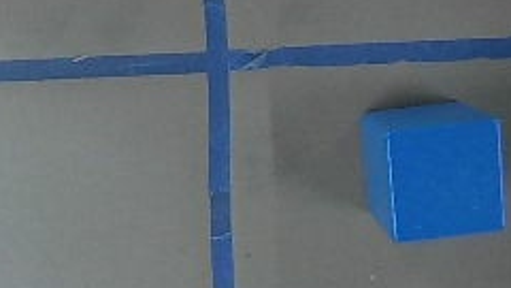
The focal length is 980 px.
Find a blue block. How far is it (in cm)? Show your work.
Location: (435, 158)
Endpoints: (428, 104), (442, 238)
Size in pixels = sqrt((442 - 428)^2 + (238 - 104)^2) = 135 px
Physical size: about 6.1 cm
Depth = focal length * physical size / size in pixels = 980 * 6.1 / 135 = 44.3 cm
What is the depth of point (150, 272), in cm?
47.5
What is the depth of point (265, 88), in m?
0.462
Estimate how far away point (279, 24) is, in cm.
45.8
